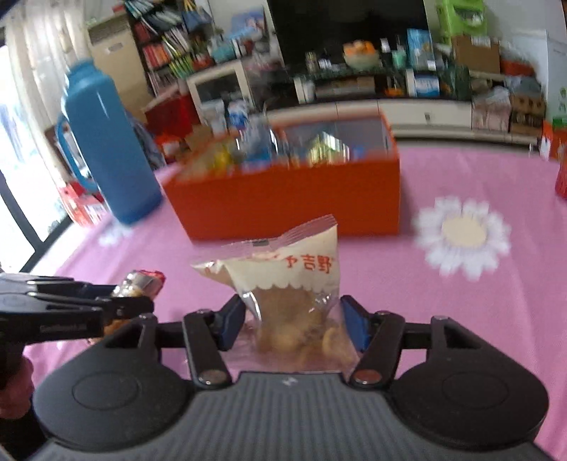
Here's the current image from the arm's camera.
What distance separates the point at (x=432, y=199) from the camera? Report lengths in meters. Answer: 0.320
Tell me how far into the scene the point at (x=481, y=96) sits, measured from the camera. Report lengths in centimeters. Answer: 105.3
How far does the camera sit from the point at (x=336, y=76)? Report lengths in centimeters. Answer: 134.3
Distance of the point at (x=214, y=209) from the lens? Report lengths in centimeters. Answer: 31.0
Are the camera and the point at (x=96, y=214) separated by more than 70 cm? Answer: yes
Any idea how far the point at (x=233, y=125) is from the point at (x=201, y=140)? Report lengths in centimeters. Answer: 24.4
